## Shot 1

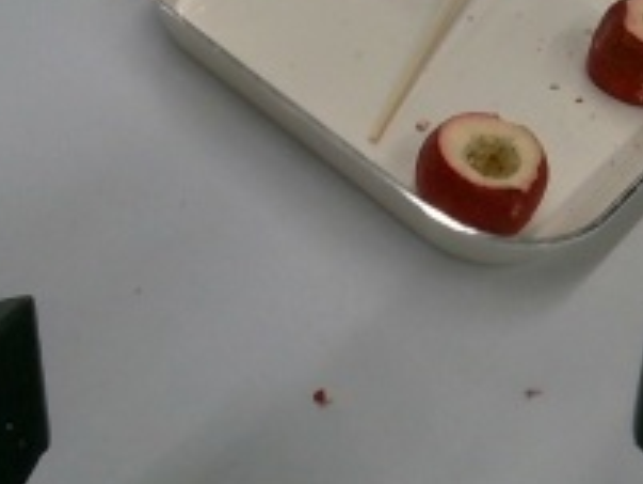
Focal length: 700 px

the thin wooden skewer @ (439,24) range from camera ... 223 mm.
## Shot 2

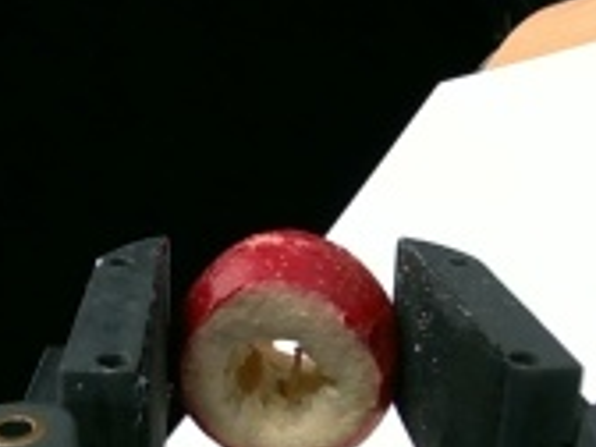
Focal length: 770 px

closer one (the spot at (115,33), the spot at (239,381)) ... The spot at (239,381).
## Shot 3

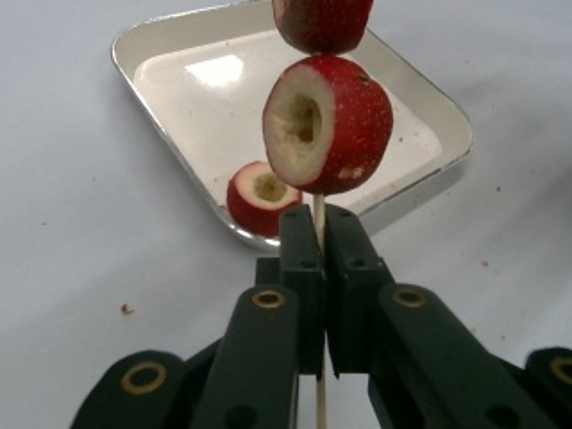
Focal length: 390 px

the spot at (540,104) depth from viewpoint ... 270 mm.
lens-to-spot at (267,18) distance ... 242 mm.
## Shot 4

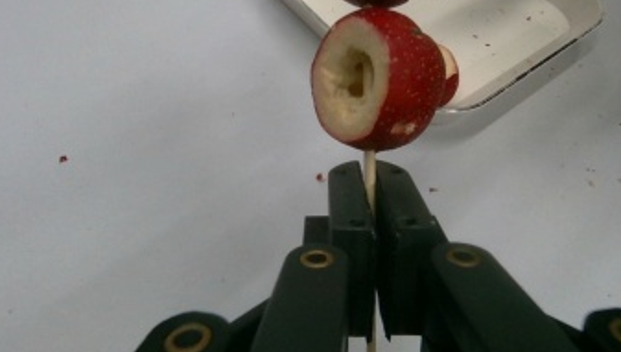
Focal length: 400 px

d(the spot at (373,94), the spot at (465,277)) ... 37 mm.
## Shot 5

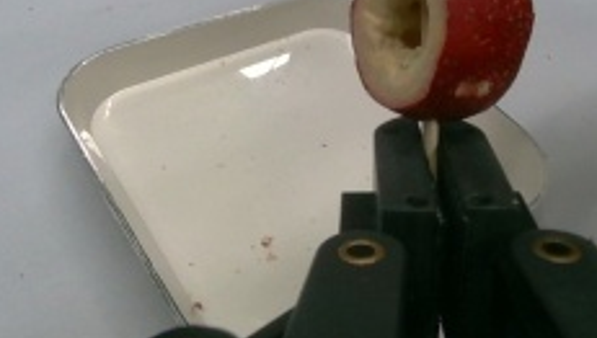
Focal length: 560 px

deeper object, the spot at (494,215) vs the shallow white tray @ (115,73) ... The shallow white tray @ (115,73).
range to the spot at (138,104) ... 238 mm.
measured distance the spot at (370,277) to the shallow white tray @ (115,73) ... 196 mm.
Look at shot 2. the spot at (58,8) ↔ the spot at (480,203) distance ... 910 mm.
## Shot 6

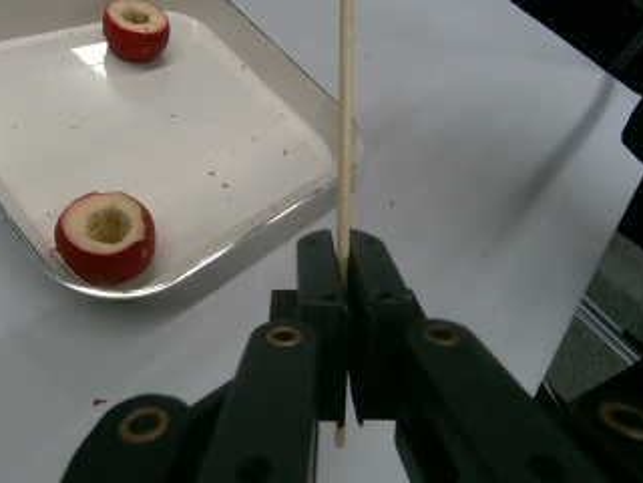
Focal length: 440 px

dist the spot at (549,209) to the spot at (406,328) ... 234 mm.
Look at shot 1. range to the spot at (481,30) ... 224 mm.
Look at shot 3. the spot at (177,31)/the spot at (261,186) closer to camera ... The spot at (261,186).
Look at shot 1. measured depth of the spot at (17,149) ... 178 mm.
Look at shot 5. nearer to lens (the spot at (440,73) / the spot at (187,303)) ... The spot at (440,73).
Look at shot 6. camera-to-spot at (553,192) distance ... 282 mm.
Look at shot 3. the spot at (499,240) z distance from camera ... 192 mm.
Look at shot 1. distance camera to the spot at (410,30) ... 220 mm.
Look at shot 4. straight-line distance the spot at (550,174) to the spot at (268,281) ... 131 mm.
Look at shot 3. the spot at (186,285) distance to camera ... 145 mm.
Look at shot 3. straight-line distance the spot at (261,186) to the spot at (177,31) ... 117 mm.
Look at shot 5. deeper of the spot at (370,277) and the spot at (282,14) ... The spot at (282,14).
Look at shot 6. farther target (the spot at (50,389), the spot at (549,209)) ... The spot at (549,209).
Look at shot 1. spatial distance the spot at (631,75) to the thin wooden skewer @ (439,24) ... 58 mm.
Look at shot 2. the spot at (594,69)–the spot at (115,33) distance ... 893 mm.
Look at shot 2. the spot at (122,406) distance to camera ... 71 mm.
